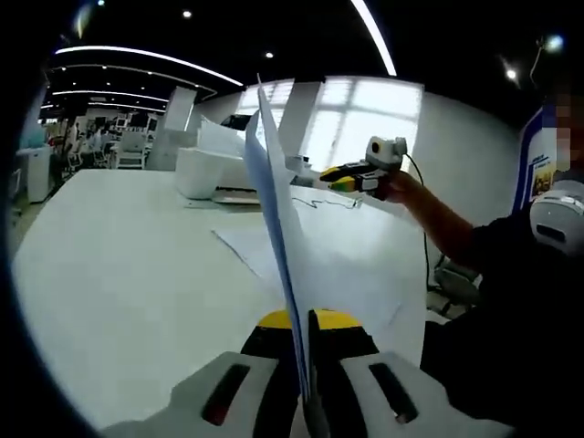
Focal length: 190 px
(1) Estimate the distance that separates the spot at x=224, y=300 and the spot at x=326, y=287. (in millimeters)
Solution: 161 millimeters
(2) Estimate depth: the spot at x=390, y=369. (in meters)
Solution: 0.046 meters
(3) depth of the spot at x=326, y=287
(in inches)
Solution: 11.6 inches
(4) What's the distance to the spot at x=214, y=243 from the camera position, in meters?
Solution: 0.326 meters
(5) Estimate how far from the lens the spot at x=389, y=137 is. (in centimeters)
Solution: 231.1 centimeters
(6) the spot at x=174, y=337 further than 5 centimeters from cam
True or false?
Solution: true
